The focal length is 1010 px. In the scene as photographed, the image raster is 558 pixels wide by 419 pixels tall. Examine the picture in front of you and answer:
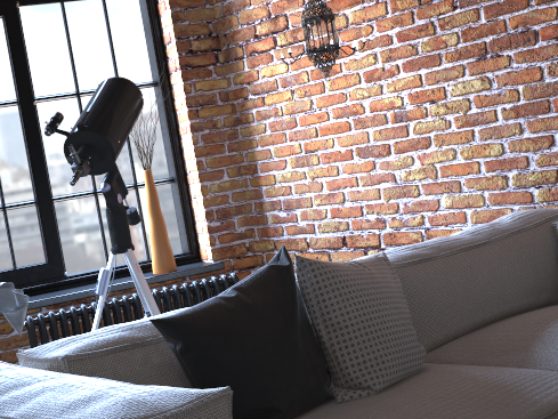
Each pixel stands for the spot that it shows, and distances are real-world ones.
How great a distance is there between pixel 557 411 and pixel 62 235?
134 ft

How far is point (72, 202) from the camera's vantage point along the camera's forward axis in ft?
138

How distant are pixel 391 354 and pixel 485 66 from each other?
1786mm

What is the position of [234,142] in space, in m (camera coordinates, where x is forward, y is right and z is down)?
(5.30, -0.23, -0.35)

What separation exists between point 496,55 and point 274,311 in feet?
6.21

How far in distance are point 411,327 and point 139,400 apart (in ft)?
3.84

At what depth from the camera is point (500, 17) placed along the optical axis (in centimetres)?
390

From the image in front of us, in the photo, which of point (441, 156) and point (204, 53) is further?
point (204, 53)

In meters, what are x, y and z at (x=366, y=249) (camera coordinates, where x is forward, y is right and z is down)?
(4.69, 0.41, 0.18)

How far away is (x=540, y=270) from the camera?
11.0 ft

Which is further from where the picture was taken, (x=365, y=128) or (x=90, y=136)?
(x=365, y=128)

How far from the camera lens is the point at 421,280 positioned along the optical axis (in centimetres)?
305

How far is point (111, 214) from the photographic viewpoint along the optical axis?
4.24m

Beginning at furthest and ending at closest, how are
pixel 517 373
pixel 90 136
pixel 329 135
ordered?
1. pixel 329 135
2. pixel 90 136
3. pixel 517 373

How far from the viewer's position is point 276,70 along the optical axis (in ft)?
16.3

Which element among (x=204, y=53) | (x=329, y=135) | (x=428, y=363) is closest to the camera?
(x=428, y=363)

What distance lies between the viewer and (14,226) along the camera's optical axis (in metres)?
41.5

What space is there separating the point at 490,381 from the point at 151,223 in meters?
2.96

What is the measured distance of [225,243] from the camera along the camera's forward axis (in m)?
5.28

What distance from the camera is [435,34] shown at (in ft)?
13.7

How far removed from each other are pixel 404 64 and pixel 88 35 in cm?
3915

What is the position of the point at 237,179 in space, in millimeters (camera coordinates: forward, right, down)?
(5305, -215, -156)

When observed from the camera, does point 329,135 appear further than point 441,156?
Yes
